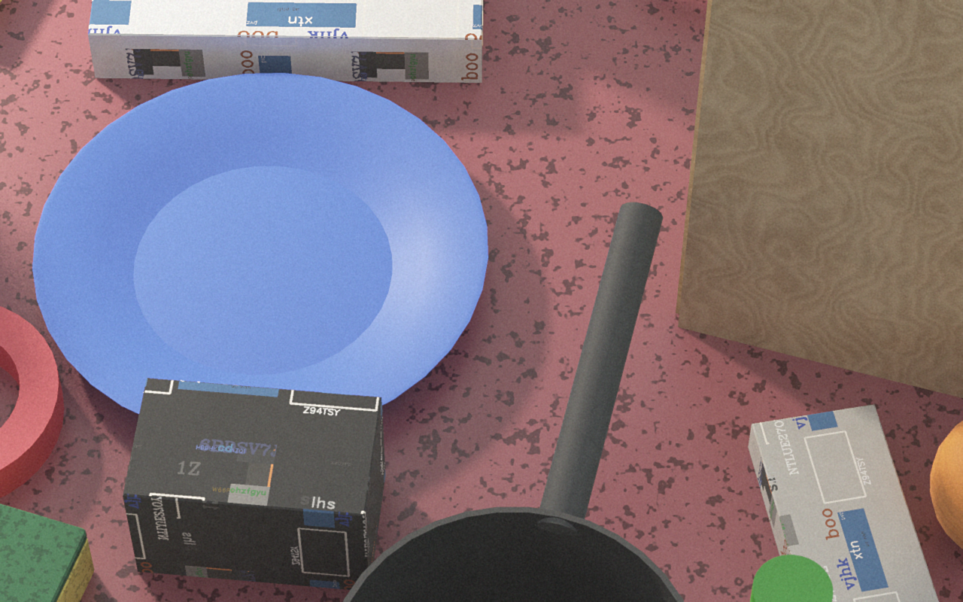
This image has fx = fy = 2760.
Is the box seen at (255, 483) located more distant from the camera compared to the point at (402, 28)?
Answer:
no
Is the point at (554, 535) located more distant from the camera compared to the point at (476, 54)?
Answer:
no
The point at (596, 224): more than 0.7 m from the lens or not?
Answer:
yes
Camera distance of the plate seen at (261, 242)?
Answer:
approximately 1.49 m
